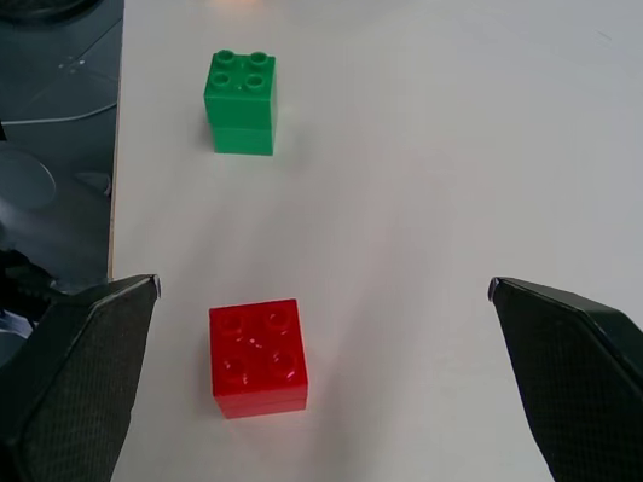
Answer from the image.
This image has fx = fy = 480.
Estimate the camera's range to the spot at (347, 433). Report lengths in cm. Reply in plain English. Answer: The z-distance from the camera to the spot at (347, 433) is 17.7 centimeters.
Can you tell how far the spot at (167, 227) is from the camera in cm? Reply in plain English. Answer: The camera is separated from the spot at (167, 227) by 22.3 centimeters.
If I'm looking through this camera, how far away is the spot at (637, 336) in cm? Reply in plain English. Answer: The spot at (637, 336) has a depth from the camera of 7.0 centimeters.
